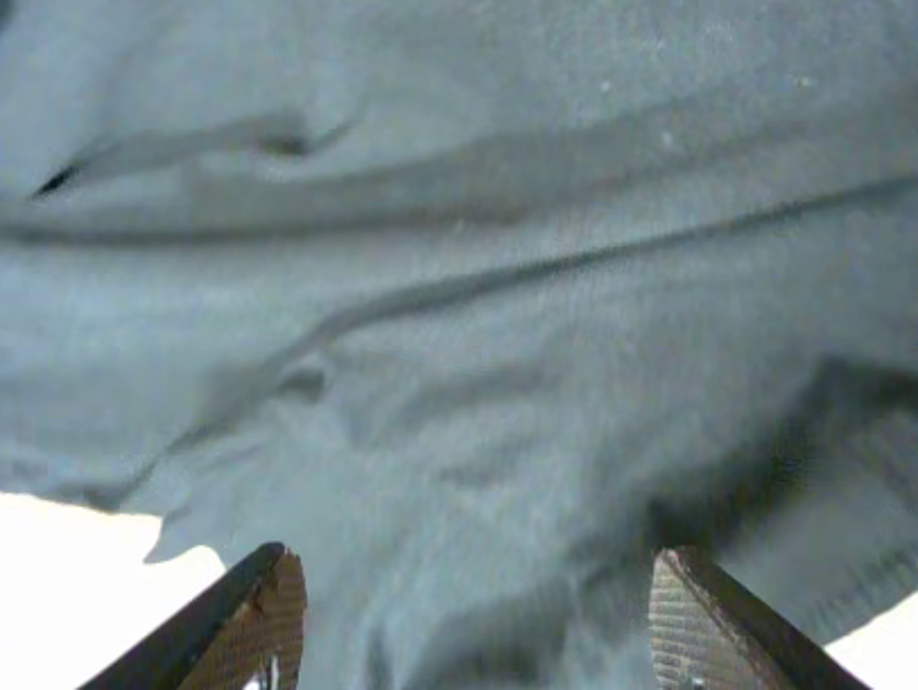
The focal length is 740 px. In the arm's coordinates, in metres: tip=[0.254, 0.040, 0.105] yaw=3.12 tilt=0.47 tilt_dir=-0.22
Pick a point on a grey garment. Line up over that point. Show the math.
Grey garment: pixel (478, 252)
Spot straight below the gripper: (674, 316)
Gap right in the image: about -0.058 m
Gap up in the image: about 0.010 m
Image right, in the arm's axes = (cos(yaw), sin(yaw)) = (cos(3.12), sin(3.12)) = (-1.000, 0.022)
Image up, in the arm's axes = (-sin(yaw), cos(yaw)) = (-0.022, -1.000)
Move = gap right * image right + gap up * image up = -0.058 * (-1.000, 0.022) + 0.010 * (-0.022, -1.000) = (0.058, -0.011) m
Target = tip + move = (0.254, 0.040) + (0.058, -0.011) = (0.312, 0.029) m
Length of the move = sqrt(0.058^2 + (-0.011)^2) = 0.059 m
Lined up already (within 0.02 m)? 0.059 >= 0.02, so no
